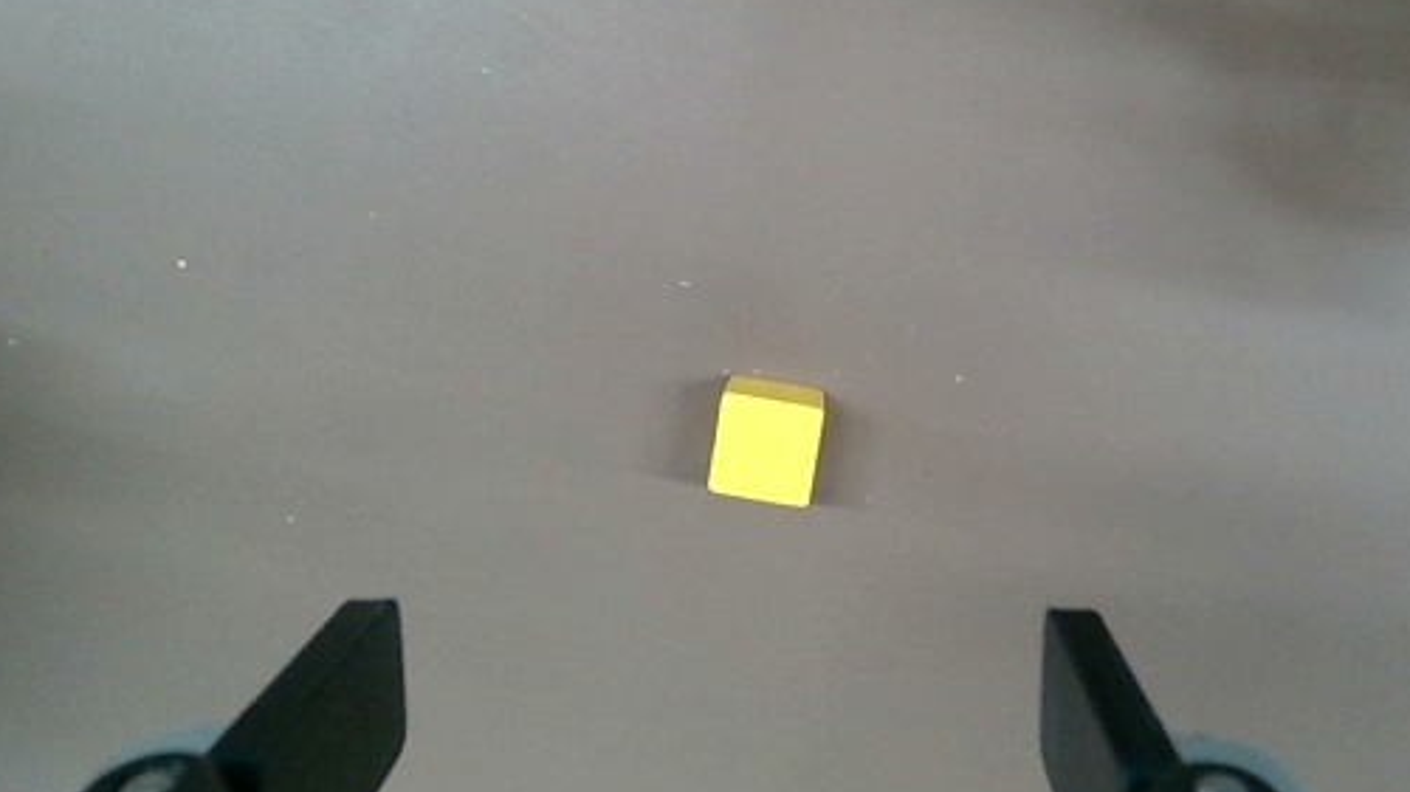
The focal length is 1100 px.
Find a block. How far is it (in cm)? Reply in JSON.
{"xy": [771, 424], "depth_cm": 52.2}
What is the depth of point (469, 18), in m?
0.56
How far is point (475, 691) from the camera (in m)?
0.58
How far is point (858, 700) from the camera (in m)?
0.58
